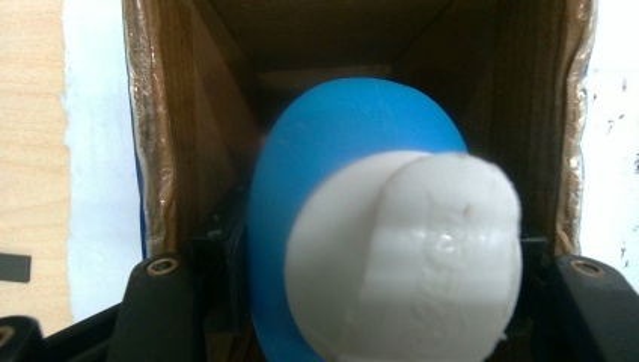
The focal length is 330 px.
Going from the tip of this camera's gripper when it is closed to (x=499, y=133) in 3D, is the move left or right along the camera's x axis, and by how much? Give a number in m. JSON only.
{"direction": "right", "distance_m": 0.039}

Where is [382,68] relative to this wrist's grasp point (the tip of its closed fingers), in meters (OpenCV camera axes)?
(0.033, -0.085, 0.111)

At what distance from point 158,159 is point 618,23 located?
322 millimetres

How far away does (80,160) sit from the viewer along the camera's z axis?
237 millimetres

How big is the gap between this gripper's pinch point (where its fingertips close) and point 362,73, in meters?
0.143

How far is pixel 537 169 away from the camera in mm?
82

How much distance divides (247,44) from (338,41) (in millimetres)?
47

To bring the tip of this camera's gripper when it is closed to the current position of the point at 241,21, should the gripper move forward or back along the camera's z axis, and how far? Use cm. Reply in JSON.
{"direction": "forward", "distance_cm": 2.1}

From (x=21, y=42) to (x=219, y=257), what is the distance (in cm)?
28.4

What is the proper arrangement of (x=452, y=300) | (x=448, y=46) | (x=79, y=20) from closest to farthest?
(x=452, y=300), (x=448, y=46), (x=79, y=20)

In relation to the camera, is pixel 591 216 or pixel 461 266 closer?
pixel 461 266

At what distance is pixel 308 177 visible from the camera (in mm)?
67

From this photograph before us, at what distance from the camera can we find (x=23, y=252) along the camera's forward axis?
0.821 ft

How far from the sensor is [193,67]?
94 millimetres

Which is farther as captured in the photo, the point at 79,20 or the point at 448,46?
the point at 79,20

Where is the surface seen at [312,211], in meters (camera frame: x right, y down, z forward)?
(-0.001, 0.006, 0.064)

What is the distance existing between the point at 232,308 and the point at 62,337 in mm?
31

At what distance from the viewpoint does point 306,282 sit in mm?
63

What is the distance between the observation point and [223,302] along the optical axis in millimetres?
72

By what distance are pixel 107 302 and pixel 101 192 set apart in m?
0.085

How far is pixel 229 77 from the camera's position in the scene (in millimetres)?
132

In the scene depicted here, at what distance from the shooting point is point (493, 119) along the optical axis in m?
0.099

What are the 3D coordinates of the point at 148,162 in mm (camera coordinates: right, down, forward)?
(-38, -4, 73)

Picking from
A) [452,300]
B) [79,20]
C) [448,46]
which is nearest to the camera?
[452,300]

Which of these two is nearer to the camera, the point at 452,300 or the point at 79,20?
the point at 452,300

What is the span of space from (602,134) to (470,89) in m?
0.205

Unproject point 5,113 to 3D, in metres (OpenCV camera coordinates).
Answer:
(-0.234, -0.050, 0.242)
